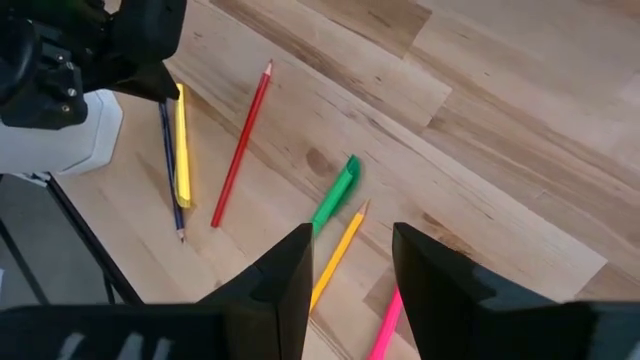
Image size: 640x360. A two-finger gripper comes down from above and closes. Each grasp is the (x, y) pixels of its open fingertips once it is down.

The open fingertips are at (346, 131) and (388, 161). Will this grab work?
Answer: No

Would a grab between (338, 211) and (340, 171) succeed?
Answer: No

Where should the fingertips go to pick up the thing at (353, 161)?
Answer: [[324, 180], [355, 203]]

